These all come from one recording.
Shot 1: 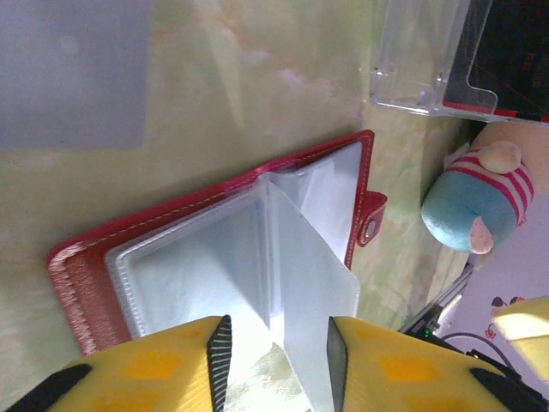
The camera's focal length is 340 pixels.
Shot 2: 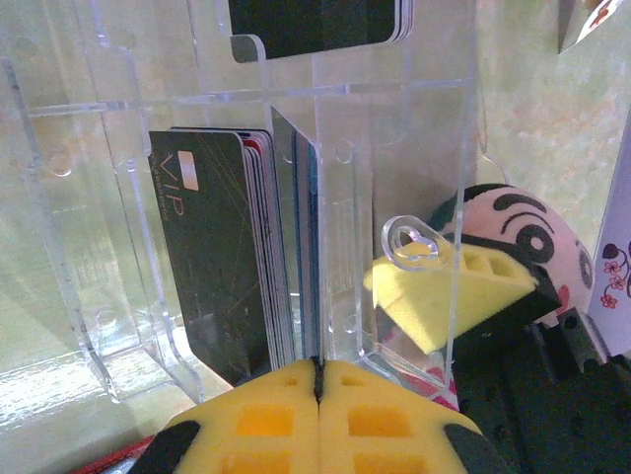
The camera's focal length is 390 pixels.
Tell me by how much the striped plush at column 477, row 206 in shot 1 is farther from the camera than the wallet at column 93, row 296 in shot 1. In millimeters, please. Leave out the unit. 156
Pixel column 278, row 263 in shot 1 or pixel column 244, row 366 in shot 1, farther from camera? pixel column 244, row 366 in shot 1
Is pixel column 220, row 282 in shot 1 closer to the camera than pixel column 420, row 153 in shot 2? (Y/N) Y
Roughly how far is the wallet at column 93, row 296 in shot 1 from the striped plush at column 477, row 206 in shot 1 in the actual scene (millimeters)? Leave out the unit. 264
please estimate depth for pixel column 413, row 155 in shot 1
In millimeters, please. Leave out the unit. 254
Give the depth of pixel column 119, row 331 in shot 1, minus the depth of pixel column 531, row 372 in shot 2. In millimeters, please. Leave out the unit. -45
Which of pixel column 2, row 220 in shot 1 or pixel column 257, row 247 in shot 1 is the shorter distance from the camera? pixel column 2, row 220 in shot 1
